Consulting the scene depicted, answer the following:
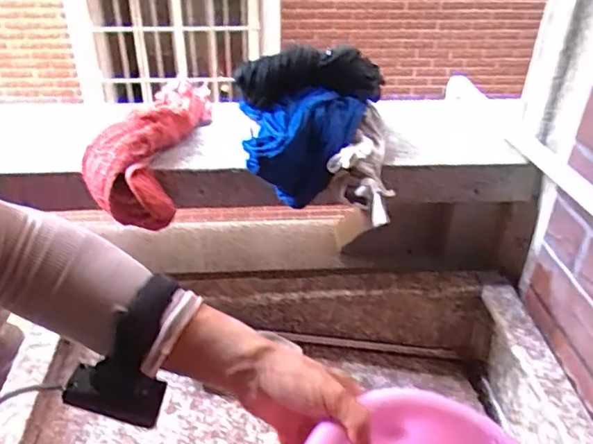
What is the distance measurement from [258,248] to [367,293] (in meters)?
0.19

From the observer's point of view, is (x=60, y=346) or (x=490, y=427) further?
(x=60, y=346)

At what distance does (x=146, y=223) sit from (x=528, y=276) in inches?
18.66

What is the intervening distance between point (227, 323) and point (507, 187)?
43.5 cm

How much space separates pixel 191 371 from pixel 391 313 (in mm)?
402

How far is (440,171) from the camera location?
0.66 meters

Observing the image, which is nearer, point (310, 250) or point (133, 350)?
point (133, 350)

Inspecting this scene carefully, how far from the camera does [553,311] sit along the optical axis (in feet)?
2.04

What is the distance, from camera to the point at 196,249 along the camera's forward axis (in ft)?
2.76

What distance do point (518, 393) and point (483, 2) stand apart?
462 mm

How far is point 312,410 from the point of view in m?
0.39

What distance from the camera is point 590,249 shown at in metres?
0.56

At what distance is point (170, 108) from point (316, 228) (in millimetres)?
285

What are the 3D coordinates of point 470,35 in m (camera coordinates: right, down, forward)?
(0.168, -0.181, 0.531)

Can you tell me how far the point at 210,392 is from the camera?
645mm

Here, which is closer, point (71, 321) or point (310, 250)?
point (71, 321)

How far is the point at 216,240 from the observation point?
0.83 metres

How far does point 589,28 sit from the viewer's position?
0.59 metres

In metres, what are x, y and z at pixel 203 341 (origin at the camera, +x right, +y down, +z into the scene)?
(-0.066, 0.086, 0.392)

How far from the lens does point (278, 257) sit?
80.8cm

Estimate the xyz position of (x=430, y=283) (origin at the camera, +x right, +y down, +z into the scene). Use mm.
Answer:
(171, 79, 704)

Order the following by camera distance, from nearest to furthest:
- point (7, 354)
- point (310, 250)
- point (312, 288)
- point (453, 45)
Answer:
point (453, 45) < point (312, 288) < point (310, 250) < point (7, 354)

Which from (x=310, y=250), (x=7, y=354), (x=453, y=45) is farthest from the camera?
(x=7, y=354)
